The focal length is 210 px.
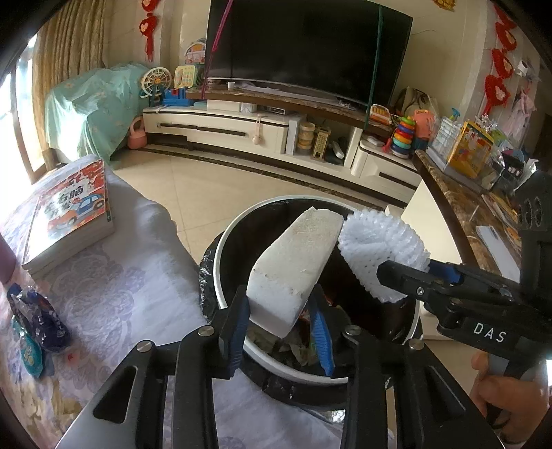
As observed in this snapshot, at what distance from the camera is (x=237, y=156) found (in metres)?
1.270

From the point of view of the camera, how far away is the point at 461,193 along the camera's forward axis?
0.571 m

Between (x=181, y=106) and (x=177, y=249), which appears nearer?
(x=177, y=249)

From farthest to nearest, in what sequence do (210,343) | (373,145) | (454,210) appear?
(373,145) > (454,210) > (210,343)

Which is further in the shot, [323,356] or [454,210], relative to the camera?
[454,210]

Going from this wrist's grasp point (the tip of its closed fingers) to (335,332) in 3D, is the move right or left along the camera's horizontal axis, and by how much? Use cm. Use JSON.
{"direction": "right", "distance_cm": 2.2}

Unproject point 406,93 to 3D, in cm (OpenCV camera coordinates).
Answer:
(82.1, -92.6, 97.8)

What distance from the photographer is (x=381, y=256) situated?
6.67 inches

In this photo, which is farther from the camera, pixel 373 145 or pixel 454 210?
pixel 373 145

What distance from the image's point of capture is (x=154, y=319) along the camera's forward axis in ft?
0.524

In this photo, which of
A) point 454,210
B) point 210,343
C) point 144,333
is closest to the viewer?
point 210,343

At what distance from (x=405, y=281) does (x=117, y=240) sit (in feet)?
0.987

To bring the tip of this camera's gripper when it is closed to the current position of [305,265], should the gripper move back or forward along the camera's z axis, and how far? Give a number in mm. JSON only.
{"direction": "back", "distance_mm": 28}

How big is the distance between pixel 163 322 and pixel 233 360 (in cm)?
12.9

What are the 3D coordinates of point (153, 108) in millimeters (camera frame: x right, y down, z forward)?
(-872, -888, 1101)

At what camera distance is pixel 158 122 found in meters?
1.116

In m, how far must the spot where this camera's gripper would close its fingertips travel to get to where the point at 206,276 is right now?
0.090

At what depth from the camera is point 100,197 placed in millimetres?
213

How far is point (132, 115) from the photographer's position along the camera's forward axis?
1.034 meters

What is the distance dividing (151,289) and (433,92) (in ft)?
5.657

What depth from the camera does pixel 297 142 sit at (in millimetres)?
1100

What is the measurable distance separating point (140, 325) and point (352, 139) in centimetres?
119.0

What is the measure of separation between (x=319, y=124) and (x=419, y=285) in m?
1.183

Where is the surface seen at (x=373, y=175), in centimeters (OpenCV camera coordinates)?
(52.1, -34.0, 107.8)

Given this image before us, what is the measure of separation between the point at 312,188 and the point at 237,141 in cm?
49.6

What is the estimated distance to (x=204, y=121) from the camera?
1.061 m

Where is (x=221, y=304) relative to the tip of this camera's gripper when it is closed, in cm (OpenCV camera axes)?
(-4.4, 1.7, 2.6)
